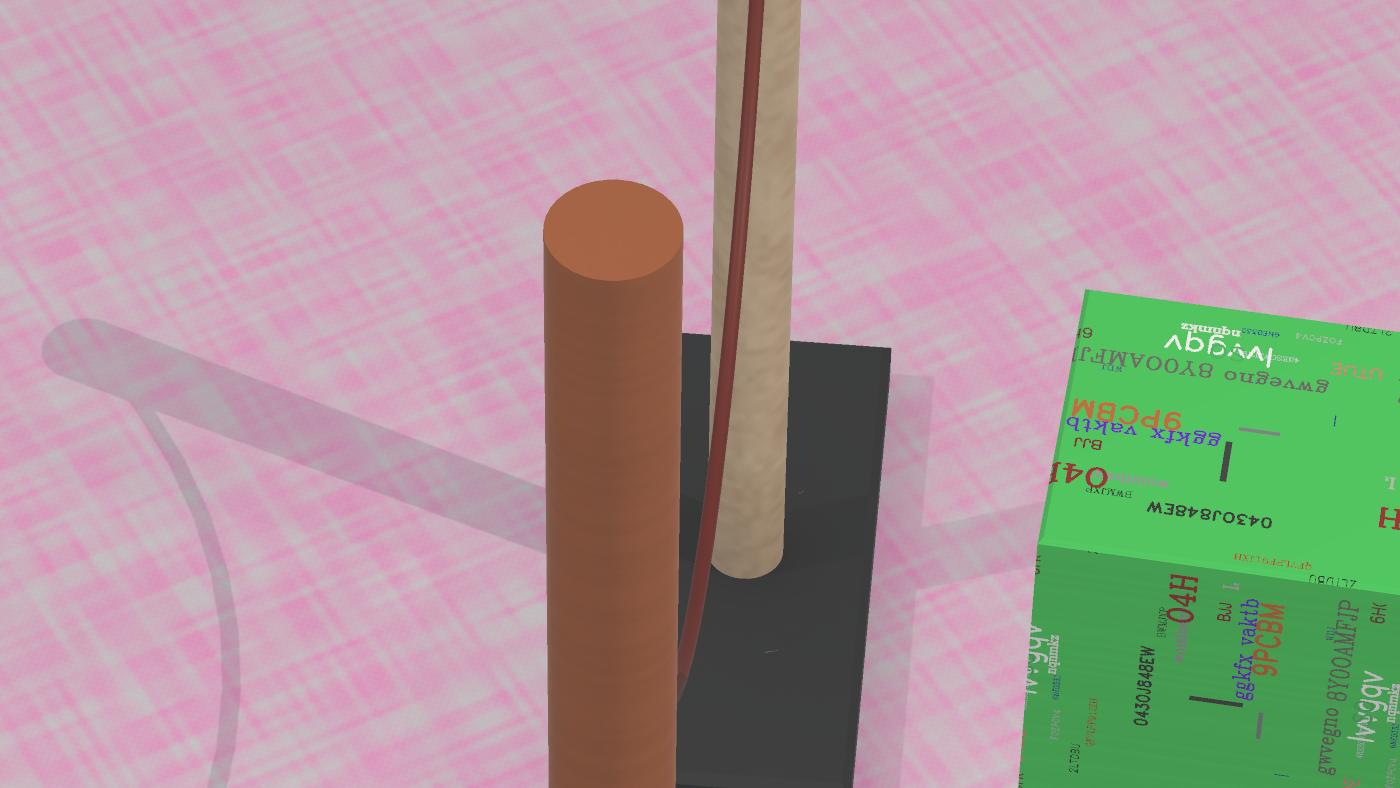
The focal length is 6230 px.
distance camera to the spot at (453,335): 1.41 metres
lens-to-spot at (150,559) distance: 1.36 metres
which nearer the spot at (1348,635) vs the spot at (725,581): the spot at (1348,635)
